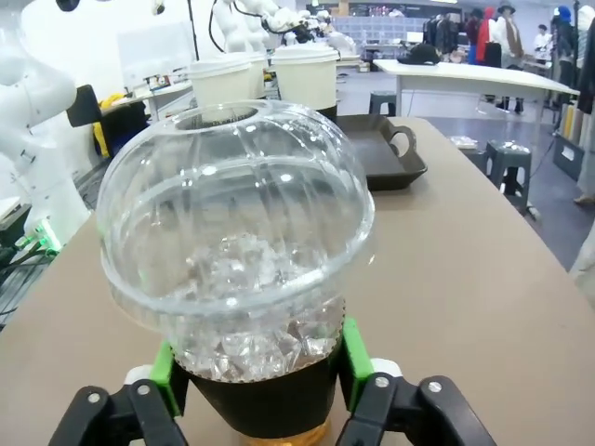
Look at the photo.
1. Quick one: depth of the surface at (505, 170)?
approx. 1.799 m
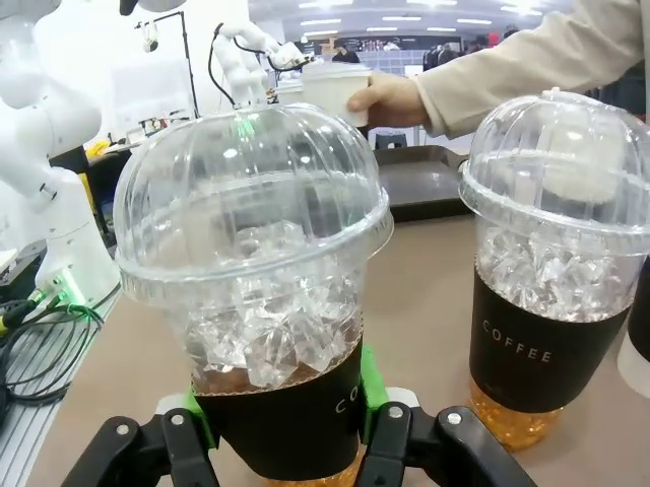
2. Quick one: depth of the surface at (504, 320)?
approx. 0.132 m
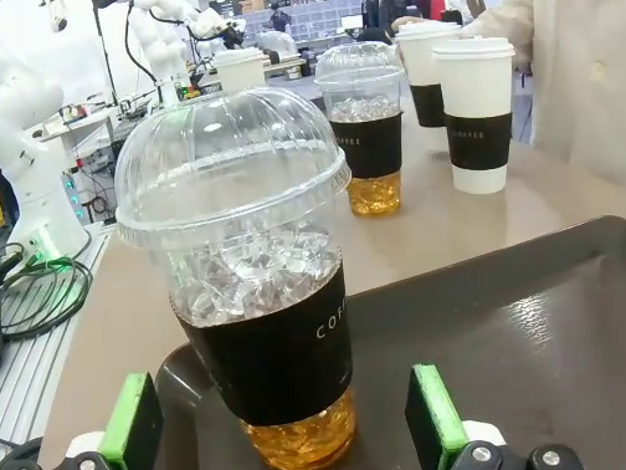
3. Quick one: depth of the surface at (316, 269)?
approx. 0.162 m
